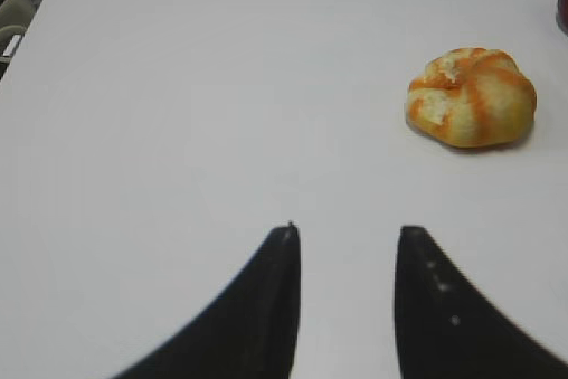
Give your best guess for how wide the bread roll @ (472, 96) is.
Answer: 9.3 cm
